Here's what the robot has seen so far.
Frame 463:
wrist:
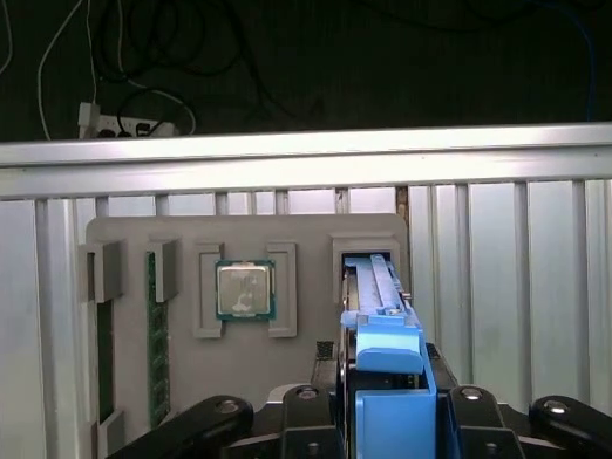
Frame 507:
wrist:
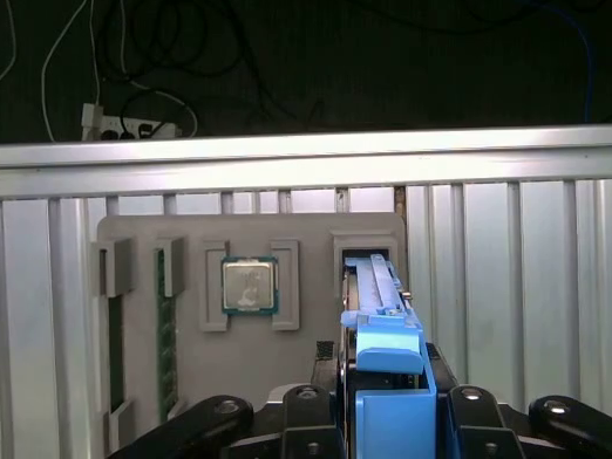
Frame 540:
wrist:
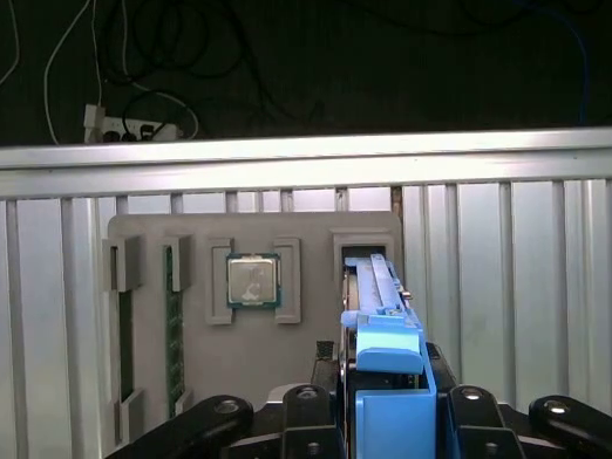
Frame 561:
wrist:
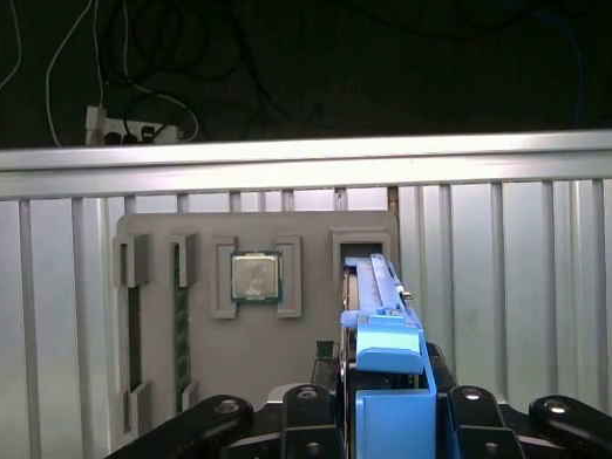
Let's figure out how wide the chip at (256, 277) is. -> Approx. 3.5 centimetres
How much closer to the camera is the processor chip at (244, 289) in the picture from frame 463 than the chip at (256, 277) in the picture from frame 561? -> 4.4 centimetres
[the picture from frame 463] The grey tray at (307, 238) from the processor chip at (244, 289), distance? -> Approx. 5.0 centimetres
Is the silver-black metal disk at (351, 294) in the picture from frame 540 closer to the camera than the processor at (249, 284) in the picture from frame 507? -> Yes
